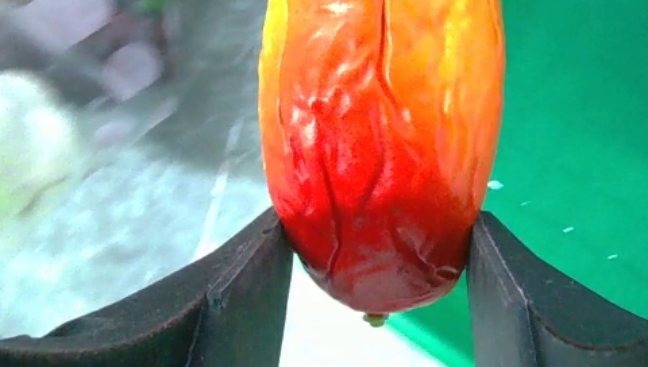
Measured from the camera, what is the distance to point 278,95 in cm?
11.8

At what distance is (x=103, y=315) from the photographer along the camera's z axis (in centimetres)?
8.6

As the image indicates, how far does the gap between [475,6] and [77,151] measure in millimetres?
231

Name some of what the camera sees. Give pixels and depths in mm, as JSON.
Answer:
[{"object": "orange-red fruit", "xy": [385, 69], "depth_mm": 109}]

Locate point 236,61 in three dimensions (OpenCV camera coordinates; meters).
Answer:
(-0.053, -0.076, 0.372)

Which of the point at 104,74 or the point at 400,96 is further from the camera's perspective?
the point at 104,74

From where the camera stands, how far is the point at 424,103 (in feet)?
0.363

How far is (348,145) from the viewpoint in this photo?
0.114 m

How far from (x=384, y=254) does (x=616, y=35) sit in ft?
0.737

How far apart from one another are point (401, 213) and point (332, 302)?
0.812ft

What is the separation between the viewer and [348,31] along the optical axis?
109 millimetres

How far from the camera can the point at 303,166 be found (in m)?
0.119

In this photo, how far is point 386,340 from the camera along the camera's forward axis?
34.6 centimetres

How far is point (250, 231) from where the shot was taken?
4.95 inches

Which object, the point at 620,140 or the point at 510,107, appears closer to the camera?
the point at 620,140

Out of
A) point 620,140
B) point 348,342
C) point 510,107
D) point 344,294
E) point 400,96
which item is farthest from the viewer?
point 348,342

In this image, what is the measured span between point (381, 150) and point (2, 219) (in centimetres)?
19.7

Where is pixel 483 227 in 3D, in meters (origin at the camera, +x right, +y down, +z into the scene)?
(0.034, 0.009, 0.121)
